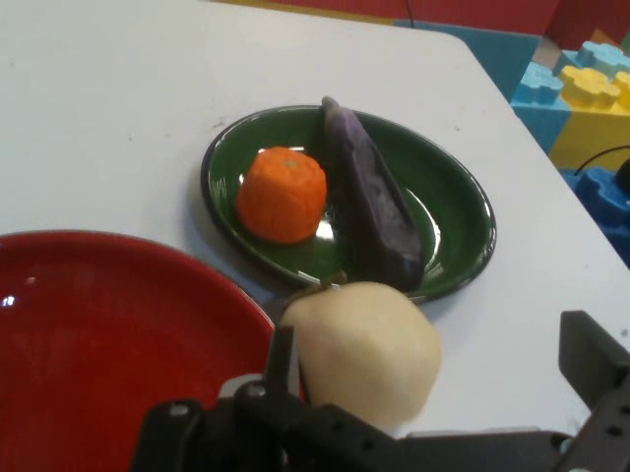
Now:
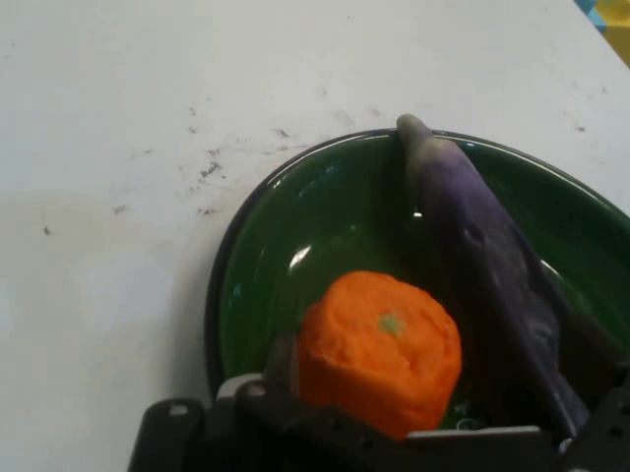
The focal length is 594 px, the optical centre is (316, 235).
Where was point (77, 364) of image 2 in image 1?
[140, 188]
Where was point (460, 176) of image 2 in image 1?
[347, 122]
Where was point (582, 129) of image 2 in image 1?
[458, 129]
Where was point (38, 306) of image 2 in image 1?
[124, 166]
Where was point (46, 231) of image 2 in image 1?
[130, 139]
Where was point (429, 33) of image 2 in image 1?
[369, 75]
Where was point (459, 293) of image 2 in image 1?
[340, 177]
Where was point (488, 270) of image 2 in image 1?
[353, 161]
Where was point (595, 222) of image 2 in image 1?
[433, 159]
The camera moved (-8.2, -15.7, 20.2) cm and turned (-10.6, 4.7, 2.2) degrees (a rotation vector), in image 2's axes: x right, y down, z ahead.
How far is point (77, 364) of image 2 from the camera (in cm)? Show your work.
Same point in image 1: (140, 188)
Lens distortion: small
Without the rotation = (140, 188) rotated by (10.6, -4.7, -2.2) degrees = (75, 80)
Parallax in y = 80 - 364 = -284 px
Pixels from centre = 80 - 235 = -155 px
Depth = (focal length * move down - pixels from centre * move ahead) / parallax = (594 * (-15.7) - (-155) * 20.2) / (-284) = (-9325.8 - (-3131)) / (-284) = -6194.8 / (-284) = 21.8 cm
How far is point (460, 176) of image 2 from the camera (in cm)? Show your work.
Same point in image 1: (347, 122)
Lens distortion: small
Without the rotation = (347, 122) rotated by (10.6, -4.7, -2.2) degrees = (292, 2)
Parallax in y = 2 - 176 = -174 px
Pixels from centre = 2 - 235 = -233 px
Depth = (focal length * move down - pixels from centre * move ahead) / parallax = (594 * (-15.7) - (-233) * 20.2) / (-174) = (-9325.8 - (-4706.6)) / (-174) = -4619.2 / (-174) = 26.5 cm
